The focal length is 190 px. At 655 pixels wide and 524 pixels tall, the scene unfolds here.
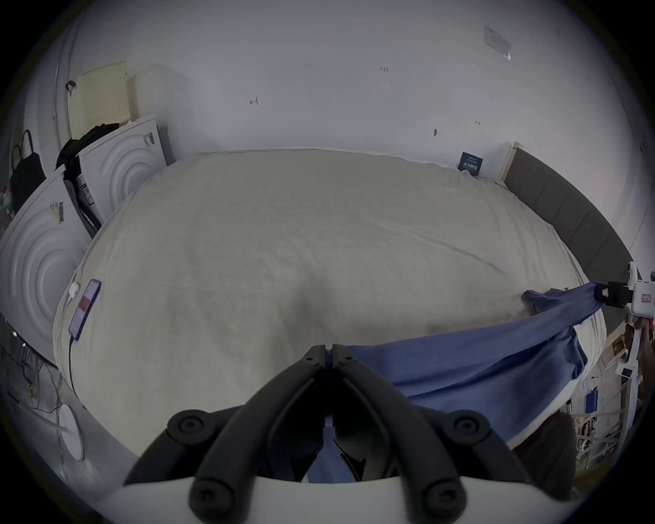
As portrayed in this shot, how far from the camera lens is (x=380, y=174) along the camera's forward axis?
61.7 centimetres

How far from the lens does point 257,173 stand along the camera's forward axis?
567 millimetres

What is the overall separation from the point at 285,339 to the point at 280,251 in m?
0.159

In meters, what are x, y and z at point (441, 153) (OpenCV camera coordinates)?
(0.666, -0.642, 0.887)

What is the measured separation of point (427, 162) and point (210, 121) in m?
1.242

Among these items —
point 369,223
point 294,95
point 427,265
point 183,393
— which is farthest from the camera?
point 294,95

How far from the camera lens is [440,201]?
51.8 cm

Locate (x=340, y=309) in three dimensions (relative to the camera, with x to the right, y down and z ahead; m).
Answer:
(0.018, 0.067, 0.271)

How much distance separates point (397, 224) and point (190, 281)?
42.9 centimetres

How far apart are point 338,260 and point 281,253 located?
0.324ft

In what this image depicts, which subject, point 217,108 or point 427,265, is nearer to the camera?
point 427,265

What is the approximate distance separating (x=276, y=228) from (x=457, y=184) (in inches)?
29.69

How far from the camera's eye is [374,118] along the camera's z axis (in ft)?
2.610

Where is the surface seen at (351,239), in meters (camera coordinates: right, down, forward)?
(0.045, -0.044, 0.368)

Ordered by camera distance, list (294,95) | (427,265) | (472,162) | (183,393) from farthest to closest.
(472,162) → (294,95) → (427,265) → (183,393)

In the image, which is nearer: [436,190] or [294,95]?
[436,190]

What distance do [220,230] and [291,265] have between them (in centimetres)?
18.9

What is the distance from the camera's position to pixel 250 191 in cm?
48.0

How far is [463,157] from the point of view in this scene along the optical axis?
877 millimetres

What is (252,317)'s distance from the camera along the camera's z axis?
252 mm

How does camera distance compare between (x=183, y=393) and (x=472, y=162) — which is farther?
(x=472, y=162)

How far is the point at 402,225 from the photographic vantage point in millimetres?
411

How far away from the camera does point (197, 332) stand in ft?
0.740
